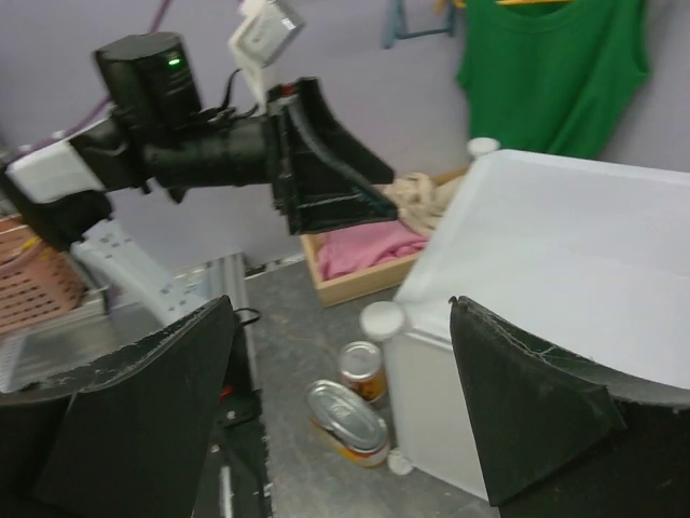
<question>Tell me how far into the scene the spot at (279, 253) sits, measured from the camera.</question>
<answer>973 mm.</answer>
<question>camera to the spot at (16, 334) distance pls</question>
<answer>I'd say 884 mm.</answer>
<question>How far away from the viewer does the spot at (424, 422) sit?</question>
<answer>Its depth is about 449 mm.</answer>
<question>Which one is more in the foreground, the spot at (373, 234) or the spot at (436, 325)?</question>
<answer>The spot at (436, 325) is in front.</answer>
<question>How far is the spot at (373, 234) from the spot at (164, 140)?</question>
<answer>About 546 mm.</answer>
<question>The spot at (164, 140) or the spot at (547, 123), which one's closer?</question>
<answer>Should be the spot at (164, 140).</answer>
